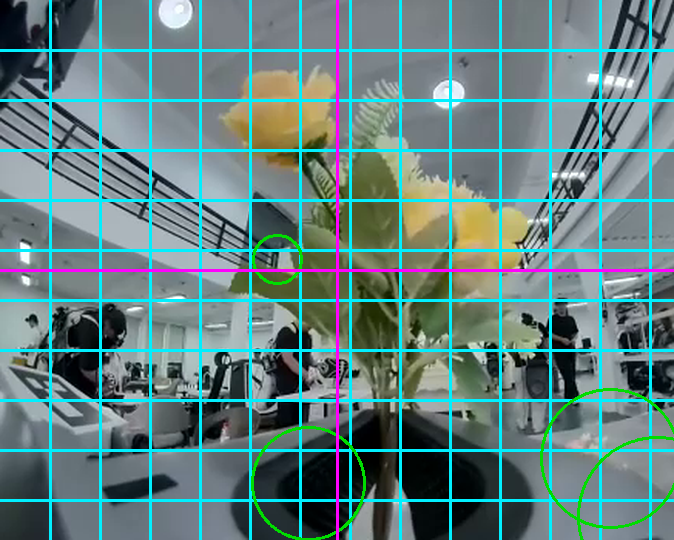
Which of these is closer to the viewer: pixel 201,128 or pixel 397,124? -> pixel 201,128
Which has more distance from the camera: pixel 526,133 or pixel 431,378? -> pixel 526,133
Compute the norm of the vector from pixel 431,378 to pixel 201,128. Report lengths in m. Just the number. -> 6.10
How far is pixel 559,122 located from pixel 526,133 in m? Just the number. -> 0.72
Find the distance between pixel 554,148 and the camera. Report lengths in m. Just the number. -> 3.54
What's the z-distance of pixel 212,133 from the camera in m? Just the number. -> 4.29
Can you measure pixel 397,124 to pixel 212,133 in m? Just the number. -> 3.89
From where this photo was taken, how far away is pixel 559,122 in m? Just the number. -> 2.95
